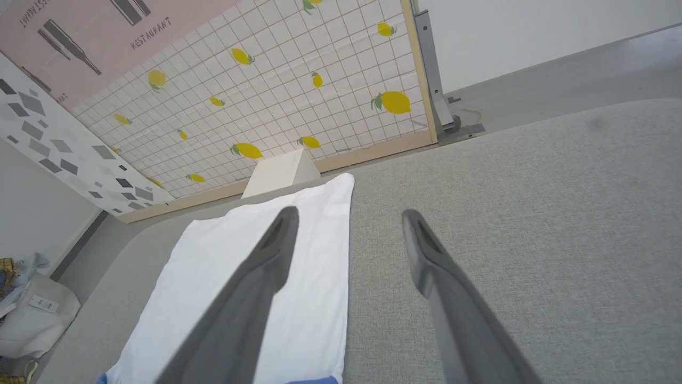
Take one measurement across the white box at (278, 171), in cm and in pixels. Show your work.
True size ≈ 26.1 cm
Endpoints: (249, 179), (313, 162)
Size in the image = sqrt((313 - 249)^2 + (179 - 162)^2) = 66 px
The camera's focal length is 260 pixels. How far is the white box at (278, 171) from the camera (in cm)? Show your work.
Distance = focal length * true size / size in the image = 260 * 26.1 / 66 = 102.8 cm
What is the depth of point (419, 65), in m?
0.756
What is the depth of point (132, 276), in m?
0.497
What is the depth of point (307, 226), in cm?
37.5
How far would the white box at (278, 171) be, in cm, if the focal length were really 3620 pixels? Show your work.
Distance = focal length * true size / size in the image = 3620 * 26.1 / 66 = 1431.5 cm
